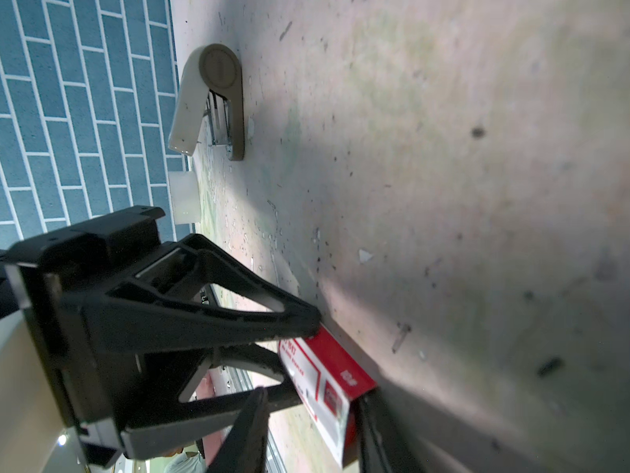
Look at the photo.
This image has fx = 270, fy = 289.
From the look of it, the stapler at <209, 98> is 0.183 metres from the camera.
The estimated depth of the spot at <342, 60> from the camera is 0.087 metres.
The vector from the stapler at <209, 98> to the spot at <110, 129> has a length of 0.560 metres.
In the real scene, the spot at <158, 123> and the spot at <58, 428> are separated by 0.665 metres, point to point.
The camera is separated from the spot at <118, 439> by 0.099 metres.
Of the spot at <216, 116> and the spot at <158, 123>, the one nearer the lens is the spot at <216, 116>.
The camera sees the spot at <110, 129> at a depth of 0.578 metres.
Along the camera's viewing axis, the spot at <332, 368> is 0.093 metres out.
